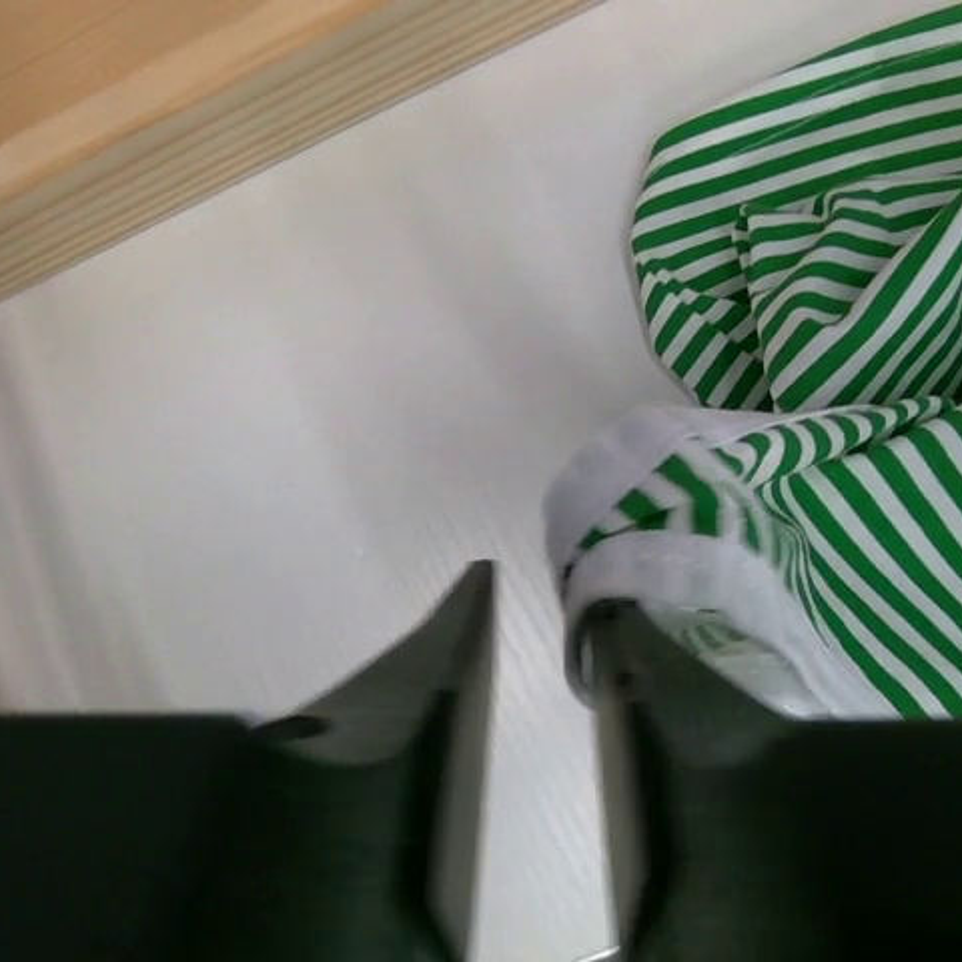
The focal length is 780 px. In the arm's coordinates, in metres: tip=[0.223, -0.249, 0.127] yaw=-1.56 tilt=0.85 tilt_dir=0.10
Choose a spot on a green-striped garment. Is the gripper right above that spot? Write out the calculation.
Green-striped garment: pixel (918, 251)
Where the gripper would land: (585, 538)
Error right in the image ≈ 0.087 m
Error up in the image ≈ 0.080 m
Image right, in the arm's axes = (cos(yaw), sin(yaw)) = (cos(-1.56), sin(-1.56)) = (0.011, -1.000)
Image up, in the arm's axes = (-sin(yaw), cos(yaw)) = (1.000, 0.011)
Move = error right * image right + error up * image up = 0.087 * (0.011, -1.000) + 0.080 * (1.000, 0.011) = (0.081, -0.086) m
Goal = tip + move = (0.223, -0.249) + (0.081, -0.086) = (0.304, -0.335) m
Distance to move = sqrt(0.081^2 + (-0.086)^2) = 0.118 m
Lined up (within 0.02 m)? 0.118 >= 0.02, so no
